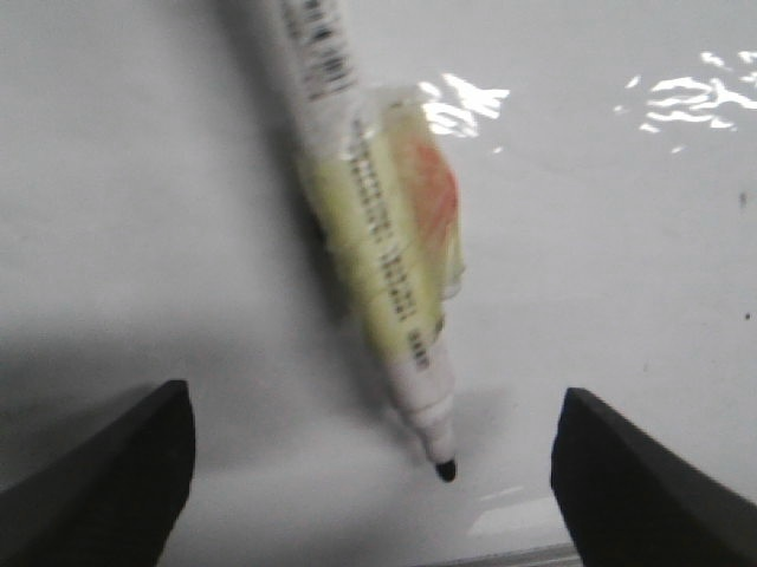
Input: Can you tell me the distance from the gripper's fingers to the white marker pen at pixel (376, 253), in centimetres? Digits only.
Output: 3.5
